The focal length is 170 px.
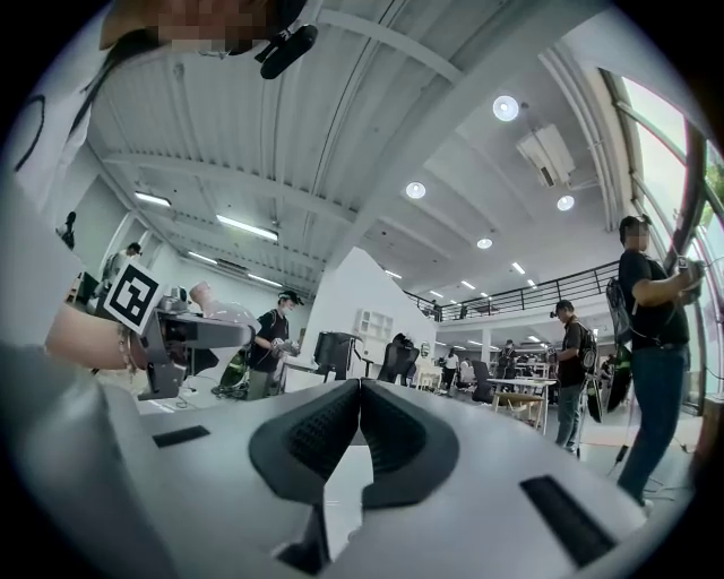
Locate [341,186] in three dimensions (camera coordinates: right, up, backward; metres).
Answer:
(-0.258, 1.362, -1.891)

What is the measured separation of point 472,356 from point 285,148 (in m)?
8.537

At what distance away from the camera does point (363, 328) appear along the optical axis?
169.64 inches

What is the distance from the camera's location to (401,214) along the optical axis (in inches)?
249.46

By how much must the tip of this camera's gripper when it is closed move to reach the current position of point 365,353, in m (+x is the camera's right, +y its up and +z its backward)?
(0.108, -1.400, -4.066)

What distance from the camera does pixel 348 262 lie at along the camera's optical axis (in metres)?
4.553

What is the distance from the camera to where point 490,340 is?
5309 mm

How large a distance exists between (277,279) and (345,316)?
265.4 centimetres

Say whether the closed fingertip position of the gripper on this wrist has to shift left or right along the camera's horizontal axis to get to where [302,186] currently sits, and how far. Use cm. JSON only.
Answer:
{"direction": "left", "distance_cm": 77.4}

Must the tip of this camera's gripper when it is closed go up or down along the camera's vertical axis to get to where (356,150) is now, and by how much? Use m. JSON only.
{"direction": "up", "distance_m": 1.534}

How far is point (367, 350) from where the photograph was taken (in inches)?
165.90

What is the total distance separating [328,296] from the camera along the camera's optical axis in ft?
11.617

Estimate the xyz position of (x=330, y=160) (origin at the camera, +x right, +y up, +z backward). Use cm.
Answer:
(-34.1, 149.7, -157.1)

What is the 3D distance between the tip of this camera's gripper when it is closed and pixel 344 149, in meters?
2.055

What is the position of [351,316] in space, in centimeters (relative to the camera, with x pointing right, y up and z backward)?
(-26.9, -51.2, -425.6)

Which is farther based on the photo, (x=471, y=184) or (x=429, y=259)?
(x=429, y=259)

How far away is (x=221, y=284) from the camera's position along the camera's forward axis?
4.749 meters

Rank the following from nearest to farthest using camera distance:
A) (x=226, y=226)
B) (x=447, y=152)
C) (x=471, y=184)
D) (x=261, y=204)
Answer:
1. (x=261, y=204)
2. (x=226, y=226)
3. (x=447, y=152)
4. (x=471, y=184)

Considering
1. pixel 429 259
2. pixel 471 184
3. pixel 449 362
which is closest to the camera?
pixel 471 184

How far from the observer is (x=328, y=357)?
278.5cm

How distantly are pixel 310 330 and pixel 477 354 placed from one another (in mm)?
6838

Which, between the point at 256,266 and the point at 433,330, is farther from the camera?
the point at 433,330

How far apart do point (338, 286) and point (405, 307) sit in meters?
2.201

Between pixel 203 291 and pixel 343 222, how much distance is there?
7.478 feet

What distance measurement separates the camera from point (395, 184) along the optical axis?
1456mm

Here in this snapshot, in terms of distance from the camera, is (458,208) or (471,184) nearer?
(471,184)

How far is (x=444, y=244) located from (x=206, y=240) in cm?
908.6
